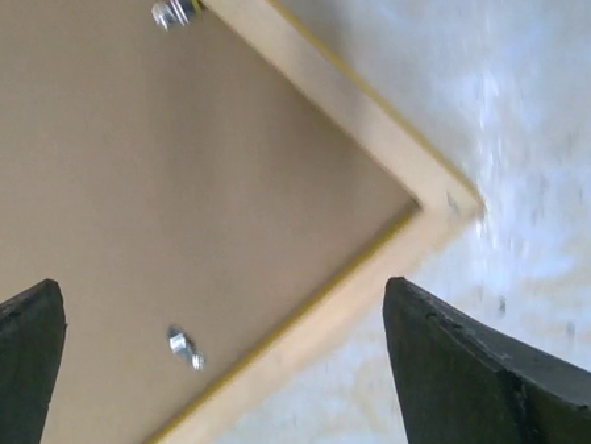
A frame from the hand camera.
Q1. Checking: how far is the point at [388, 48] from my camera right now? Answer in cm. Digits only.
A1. 20.7

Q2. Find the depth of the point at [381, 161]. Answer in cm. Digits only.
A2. 22.2

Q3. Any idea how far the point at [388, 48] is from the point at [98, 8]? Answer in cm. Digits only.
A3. 10.9

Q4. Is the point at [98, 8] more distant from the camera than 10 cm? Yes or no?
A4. Yes

